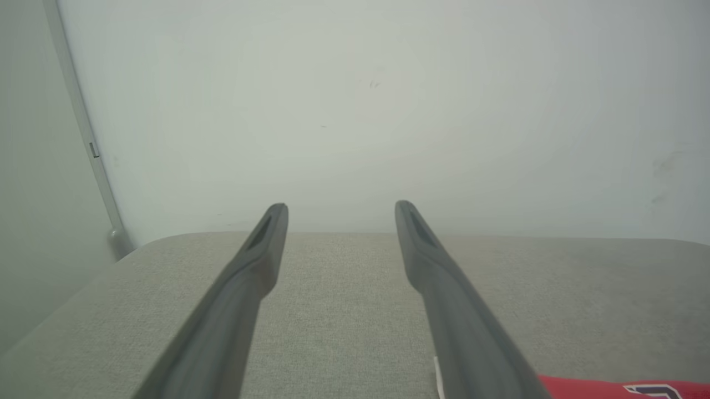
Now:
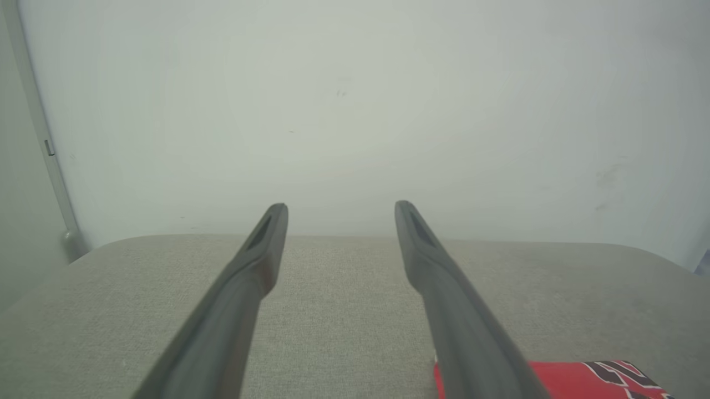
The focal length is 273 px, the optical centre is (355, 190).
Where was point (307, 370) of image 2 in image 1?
[357, 377]
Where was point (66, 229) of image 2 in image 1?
[112, 228]
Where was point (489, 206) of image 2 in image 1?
[534, 200]
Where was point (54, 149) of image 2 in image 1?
[98, 151]
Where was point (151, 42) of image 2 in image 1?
[185, 43]
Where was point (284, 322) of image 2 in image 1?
[329, 325]
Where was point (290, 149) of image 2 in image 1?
[323, 144]
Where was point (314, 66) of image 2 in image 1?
[346, 58]
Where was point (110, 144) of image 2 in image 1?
[150, 145]
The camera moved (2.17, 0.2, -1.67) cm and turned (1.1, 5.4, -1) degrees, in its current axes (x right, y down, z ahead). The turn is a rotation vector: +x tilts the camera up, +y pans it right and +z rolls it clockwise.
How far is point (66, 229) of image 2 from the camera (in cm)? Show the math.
Same point in image 1: (112, 228)
Lens distortion: too large to triangulate
Depth ≈ 64.3 cm
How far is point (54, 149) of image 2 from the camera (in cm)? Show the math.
Same point in image 1: (98, 151)
Lens distortion: too large to triangulate
Depth ≈ 59.6 cm
